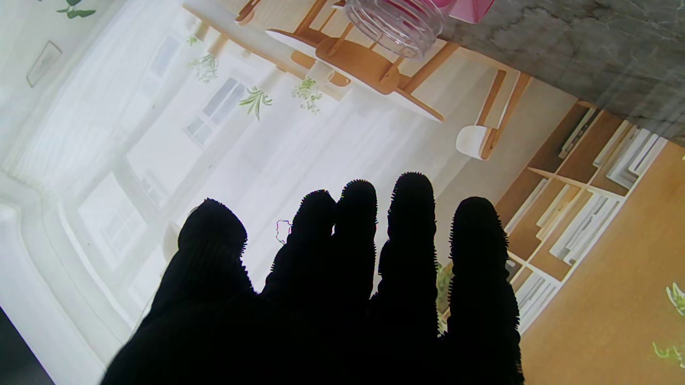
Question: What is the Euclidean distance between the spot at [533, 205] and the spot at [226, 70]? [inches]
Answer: Roughly 24.0 inches in a straight line.

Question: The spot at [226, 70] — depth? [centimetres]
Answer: Close to 61.6 centimetres.

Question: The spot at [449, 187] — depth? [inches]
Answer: I'd estimate 16.1 inches.

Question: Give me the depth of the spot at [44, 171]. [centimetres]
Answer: Depth: 72.6 centimetres.

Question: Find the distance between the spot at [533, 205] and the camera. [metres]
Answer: That's 0.373 metres.

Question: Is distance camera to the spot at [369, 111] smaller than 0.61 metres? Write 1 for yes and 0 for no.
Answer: 1

